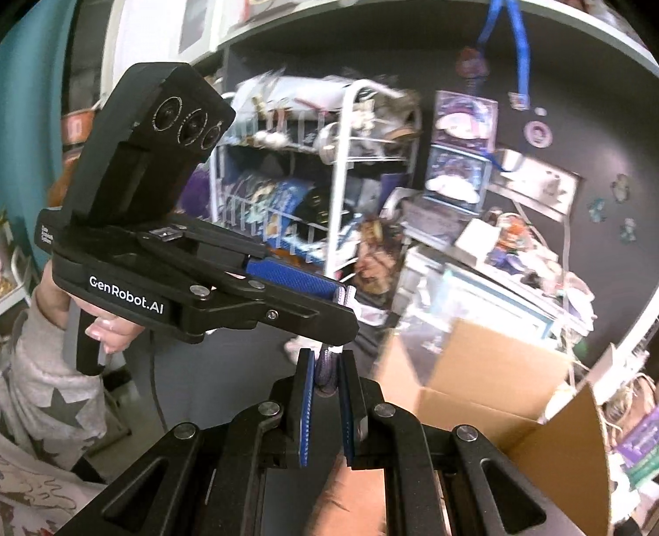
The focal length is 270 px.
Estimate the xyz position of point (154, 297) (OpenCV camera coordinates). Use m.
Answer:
(-0.052, 0.008, 0.068)

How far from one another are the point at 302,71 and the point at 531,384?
0.73 meters

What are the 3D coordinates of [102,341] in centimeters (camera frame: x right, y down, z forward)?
(-14.1, 4.3, 11.9)

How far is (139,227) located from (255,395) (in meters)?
0.27

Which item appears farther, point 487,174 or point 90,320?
point 487,174

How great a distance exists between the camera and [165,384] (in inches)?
11.34

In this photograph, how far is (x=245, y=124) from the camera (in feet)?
1.46

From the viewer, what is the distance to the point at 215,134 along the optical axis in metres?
0.14

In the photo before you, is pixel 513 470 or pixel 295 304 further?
pixel 295 304

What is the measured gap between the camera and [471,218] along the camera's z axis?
0.35 metres

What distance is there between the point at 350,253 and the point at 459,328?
30.0 centimetres

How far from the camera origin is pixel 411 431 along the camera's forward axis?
63 mm

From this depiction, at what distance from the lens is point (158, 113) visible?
0.263 feet

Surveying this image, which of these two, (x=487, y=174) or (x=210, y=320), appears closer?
(x=210, y=320)

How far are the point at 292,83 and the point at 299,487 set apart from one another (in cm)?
57.5

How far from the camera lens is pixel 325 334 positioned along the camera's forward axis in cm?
11.3

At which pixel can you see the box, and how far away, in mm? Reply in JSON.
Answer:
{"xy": [489, 384], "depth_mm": 186}

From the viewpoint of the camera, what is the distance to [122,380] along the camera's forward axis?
96.0 cm
